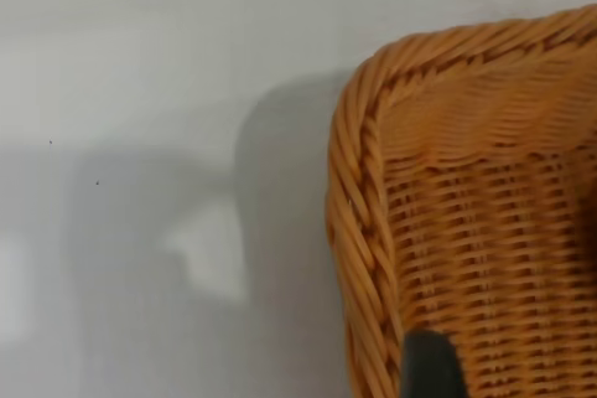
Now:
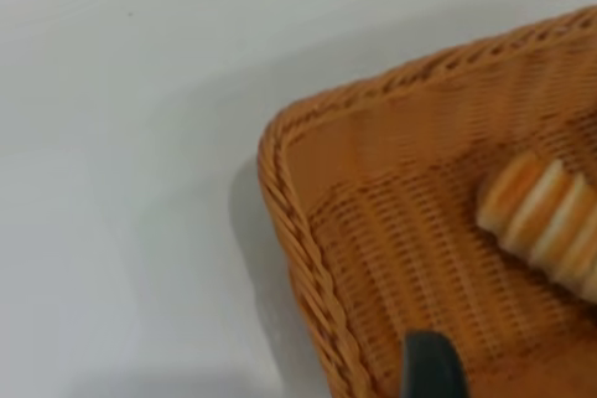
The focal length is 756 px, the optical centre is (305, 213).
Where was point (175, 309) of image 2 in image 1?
[127, 295]
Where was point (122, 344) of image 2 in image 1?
[36, 335]
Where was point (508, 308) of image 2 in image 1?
[590, 375]
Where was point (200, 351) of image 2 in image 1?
[153, 364]
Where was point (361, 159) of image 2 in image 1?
[451, 131]
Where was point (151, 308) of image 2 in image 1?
[92, 288]
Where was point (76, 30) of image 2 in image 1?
out of view
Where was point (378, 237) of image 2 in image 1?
[442, 246]
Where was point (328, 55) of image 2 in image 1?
out of view
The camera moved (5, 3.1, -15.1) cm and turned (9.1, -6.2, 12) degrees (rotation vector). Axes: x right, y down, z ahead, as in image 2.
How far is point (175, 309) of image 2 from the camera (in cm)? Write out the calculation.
In image 1: (127, 295)
Lens distortion: small
Without the rotation = (127, 295) rotated by (-9.1, 6.2, -12) degrees = (240, 444)
Parallax in y = 444 − 309 = 135 px
Pixels from centre = 444 − 213 = 231 px
Depth = (focal length × move down − pixels from centre × move ahead) ÷ parallax = (756 × 3.1 − 231 × (-15.1)) ÷ 135 = (2343.6 − (-3488.1)) ÷ 135 = 5831.7 ÷ 135 = 43.2 cm
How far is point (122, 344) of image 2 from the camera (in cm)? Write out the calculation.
In image 1: (36, 335)
Lens distortion: small
Without the rotation = (36, 335) rotated by (-9.1, 6.2, -12) degrees = (159, 503)
Parallax in y = 503 − 344 = 159 px
Pixels from centre = 503 − 213 = 290 px
Depth = (focal length × move down − pixels from centre × move ahead) ÷ parallax = (756 × 3.1 − 290 × (-15.1)) ÷ 159 = (2343.6 − (-4379)) ÷ 159 = 6722.6 ÷ 159 = 42.3 cm
